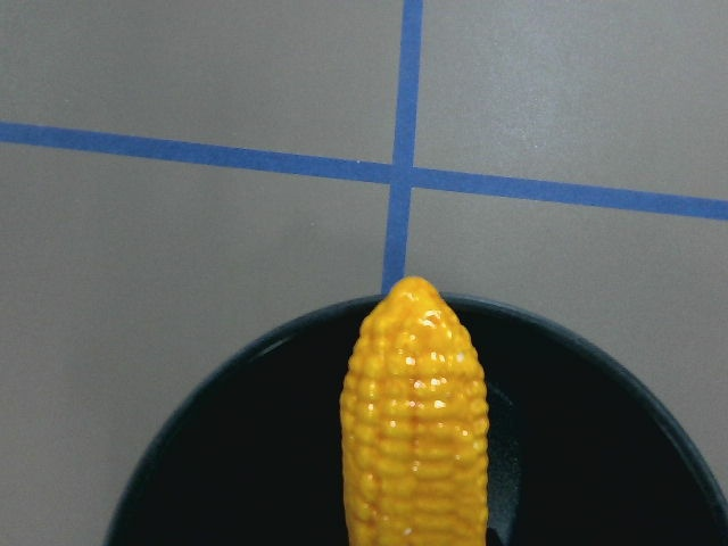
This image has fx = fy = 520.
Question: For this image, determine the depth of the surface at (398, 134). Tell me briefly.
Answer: Close to 253 millimeters.

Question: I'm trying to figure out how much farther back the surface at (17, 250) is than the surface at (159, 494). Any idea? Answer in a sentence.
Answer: The surface at (17, 250) sits 80 millimeters further back.

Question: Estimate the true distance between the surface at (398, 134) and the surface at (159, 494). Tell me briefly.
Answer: Close to 181 millimeters.

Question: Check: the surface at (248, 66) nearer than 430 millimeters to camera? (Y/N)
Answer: Y.

